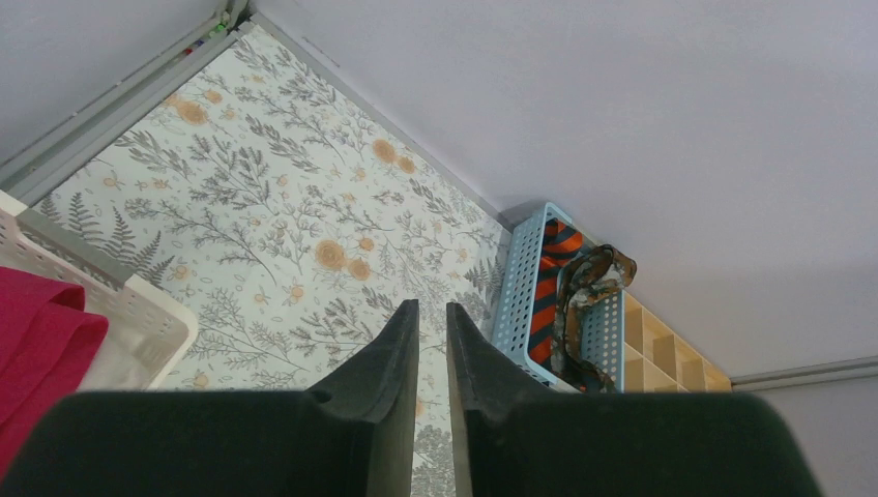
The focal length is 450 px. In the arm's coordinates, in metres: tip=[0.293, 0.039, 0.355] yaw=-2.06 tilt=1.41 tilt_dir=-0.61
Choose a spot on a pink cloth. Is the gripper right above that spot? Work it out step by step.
Pink cloth: at (53, 335)
Where the gripper would land: (207, 422)
Gap right in the picture ≈ -0.121 m
Gap up in the picture ≈ 0.039 m
Picture right, in the arm's axes = (cos(yaw), sin(yaw)) = (cos(-2.06), sin(-2.06)) = (-0.470, -0.883)
Picture up, in the arm's axes = (-sin(yaw), cos(yaw)) = (0.883, -0.470)
Move = gap right · picture right + gap up · picture up = -0.121 · (-0.470, -0.883) + 0.039 · (0.883, -0.470) = (0.091, 0.089) m
Target = tip + move = (0.293, 0.039) + (0.091, 0.089) = (0.384, 0.128) m
Distance to move = √(0.091² + 0.089²) = 0.127 m
Lined up (within 0.02 m)? 0.127 ≥ 0.02, so no
